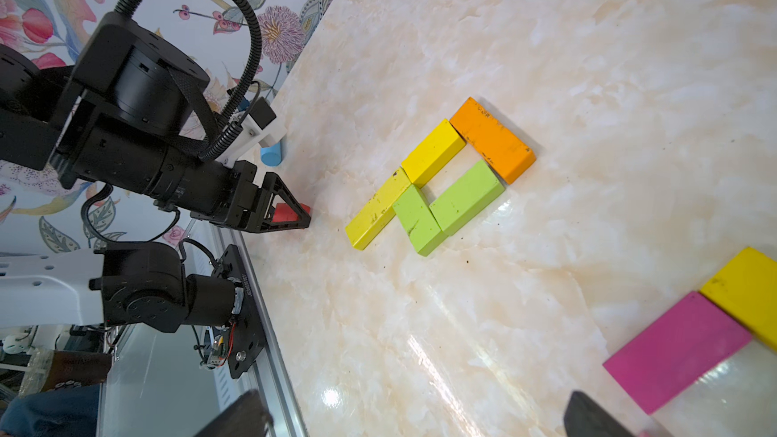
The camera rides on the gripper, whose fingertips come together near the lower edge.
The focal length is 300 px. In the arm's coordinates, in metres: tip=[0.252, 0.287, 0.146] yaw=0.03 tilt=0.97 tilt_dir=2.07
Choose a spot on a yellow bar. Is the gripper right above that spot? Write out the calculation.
Yellow bar: pixel (376, 213)
Where the gripper would land: (530, 390)
Offset right in the image: about -0.132 m
Offset up in the image: about 0.149 m
Image right, in the arm's axes = (cos(yaw), sin(yaw)) = (cos(0.03), sin(0.03)) = (1.000, 0.030)
Image up, in the arm's axes = (-sin(yaw), cos(yaw)) = (-0.030, 1.000)
Move = offset right * image right + offset up * image up = -0.132 * (1.000, 0.030) + 0.149 * (-0.030, 1.000) = (-0.136, 0.145) m
Goal = tip + move = (0.252, 0.287) + (-0.136, 0.145) = (0.116, 0.432) m
Distance to move = sqrt((-0.136)^2 + 0.145^2) = 0.199 m
Lined up (within 0.02 m)? 0.199 >= 0.02, so no
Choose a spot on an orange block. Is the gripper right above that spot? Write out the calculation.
Orange block: pixel (506, 154)
Where the gripper would land: (530, 390)
Offset right in the image: about 0.006 m (measured in the arm's xy plane; from this camera angle, the point appears left of the landing spot)
Offset up in the image: about 0.163 m
Image right, in the arm's axes = (cos(yaw), sin(yaw)) = (cos(0.03), sin(0.03)) = (1.000, 0.030)
Image up, in the arm's axes = (-sin(yaw), cos(yaw)) = (-0.030, 1.000)
Move = offset right * image right + offset up * image up = 0.006 * (1.000, 0.030) + 0.163 * (-0.030, 1.000) = (0.001, 0.163) m
Goal = tip + move = (0.252, 0.287) + (0.001, 0.163) = (0.253, 0.450) m
Distance to move = sqrt(0.001^2 + 0.163^2) = 0.163 m
Lined up (within 0.02 m)? 0.163 >= 0.02, so no
